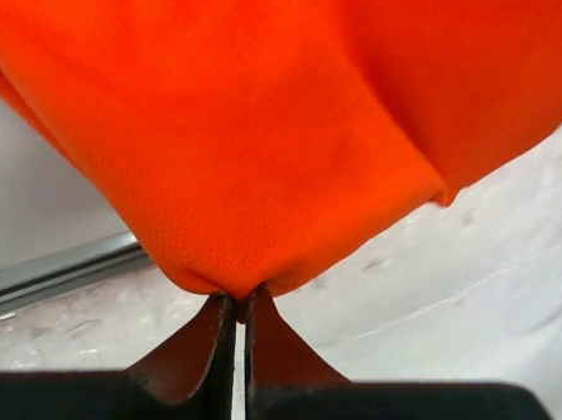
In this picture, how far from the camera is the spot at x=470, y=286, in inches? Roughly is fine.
About 12 in
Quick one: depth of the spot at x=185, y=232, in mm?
About 133 mm
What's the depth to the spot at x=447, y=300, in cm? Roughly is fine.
About 31 cm
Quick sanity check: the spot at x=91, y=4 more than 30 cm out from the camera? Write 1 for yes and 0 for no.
0
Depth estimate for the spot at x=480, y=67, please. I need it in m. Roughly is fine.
About 0.16 m
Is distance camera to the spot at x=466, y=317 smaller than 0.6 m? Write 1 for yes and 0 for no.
1
